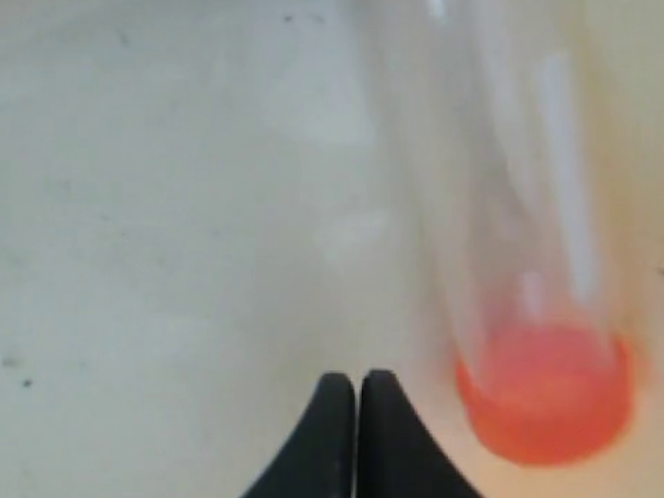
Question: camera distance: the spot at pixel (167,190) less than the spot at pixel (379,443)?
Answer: No

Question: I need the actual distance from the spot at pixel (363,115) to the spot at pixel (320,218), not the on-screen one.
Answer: 23 millimetres

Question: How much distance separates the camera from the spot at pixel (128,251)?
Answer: 136 millimetres

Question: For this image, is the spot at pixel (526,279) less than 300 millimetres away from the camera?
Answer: Yes

